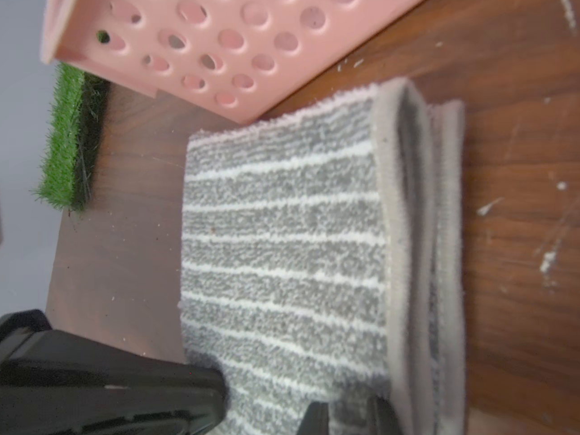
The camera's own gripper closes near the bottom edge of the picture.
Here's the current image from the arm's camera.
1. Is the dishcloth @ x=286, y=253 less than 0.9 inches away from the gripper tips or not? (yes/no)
no
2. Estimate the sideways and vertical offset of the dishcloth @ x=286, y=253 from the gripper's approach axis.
left: 0.7 inches and up: 1.3 inches
